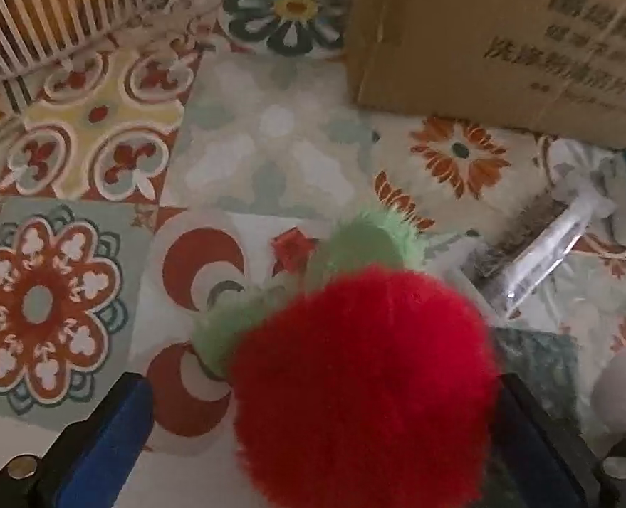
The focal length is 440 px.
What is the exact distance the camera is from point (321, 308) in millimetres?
100

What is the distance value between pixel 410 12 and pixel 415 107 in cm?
5.9

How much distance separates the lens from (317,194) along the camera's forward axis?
0.19 metres

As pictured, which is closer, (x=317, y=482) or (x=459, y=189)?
(x=317, y=482)

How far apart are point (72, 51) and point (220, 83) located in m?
0.10

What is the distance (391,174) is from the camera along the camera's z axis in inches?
7.76

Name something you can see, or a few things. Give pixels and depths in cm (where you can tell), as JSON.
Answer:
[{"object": "red fluffy strawberry plush", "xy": [360, 407], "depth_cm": 8.6}, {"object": "cardboard box", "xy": [530, 16], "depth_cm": 14.2}, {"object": "clear tube", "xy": [537, 257]}]

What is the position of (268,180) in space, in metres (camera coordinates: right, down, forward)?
(-0.020, -0.032, 0.188)

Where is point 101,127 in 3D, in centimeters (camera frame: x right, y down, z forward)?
(-10.4, -6.2, 19.1)

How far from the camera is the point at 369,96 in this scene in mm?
195

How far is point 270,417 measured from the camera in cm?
9.6

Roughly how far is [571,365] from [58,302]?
0.21 meters

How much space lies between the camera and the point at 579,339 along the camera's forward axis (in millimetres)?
175

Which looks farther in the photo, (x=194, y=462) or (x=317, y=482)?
(x=194, y=462)

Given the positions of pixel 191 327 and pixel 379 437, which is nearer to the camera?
pixel 379 437

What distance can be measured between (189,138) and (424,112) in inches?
4.51

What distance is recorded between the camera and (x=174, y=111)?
198mm

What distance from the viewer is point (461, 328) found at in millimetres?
98
